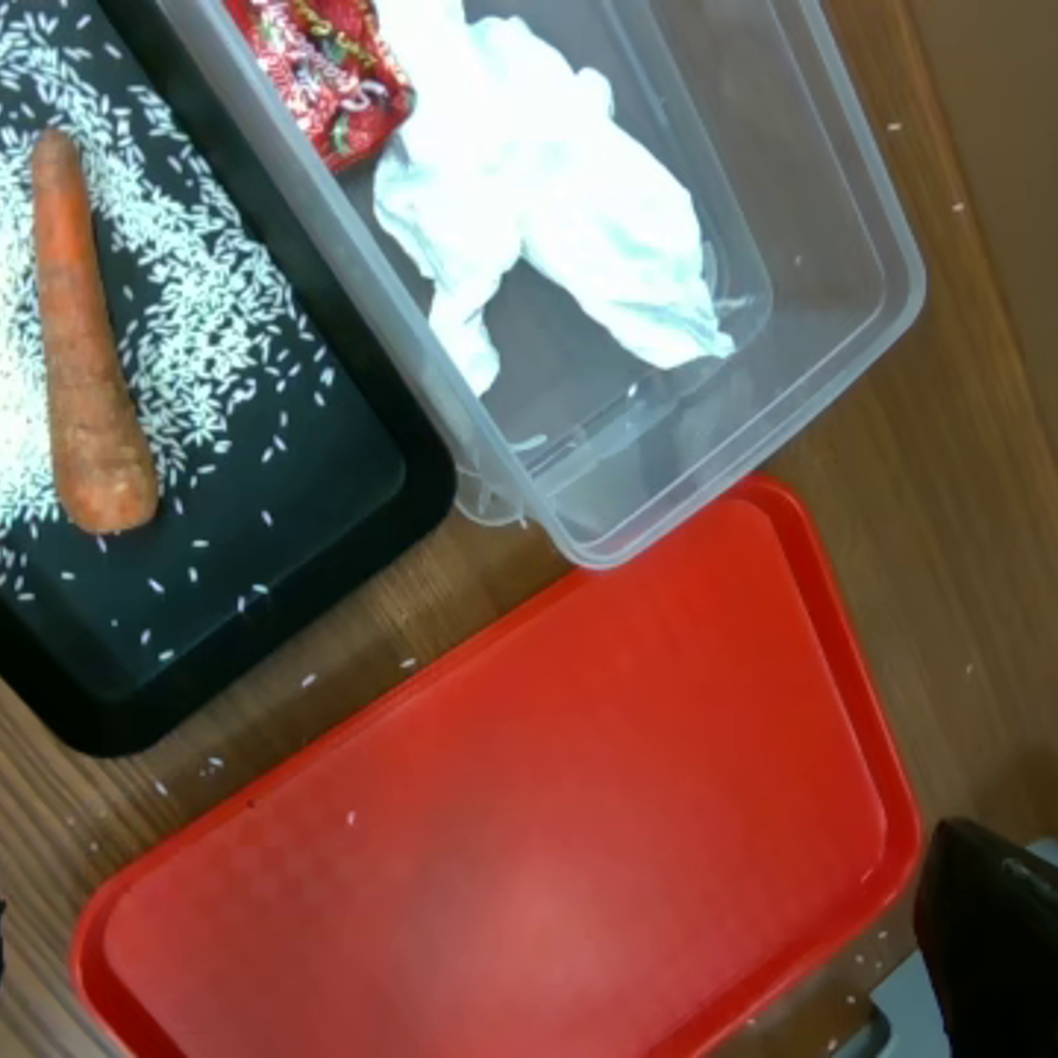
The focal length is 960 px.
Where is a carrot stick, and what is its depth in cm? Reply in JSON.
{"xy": [104, 486], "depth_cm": 34.3}
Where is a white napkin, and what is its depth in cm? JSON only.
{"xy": [515, 177], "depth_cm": 37.4}
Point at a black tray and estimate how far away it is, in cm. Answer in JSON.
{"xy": [354, 498], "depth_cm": 41.4}
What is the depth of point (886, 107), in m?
0.471
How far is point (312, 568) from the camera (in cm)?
41.2
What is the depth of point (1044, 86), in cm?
43.1
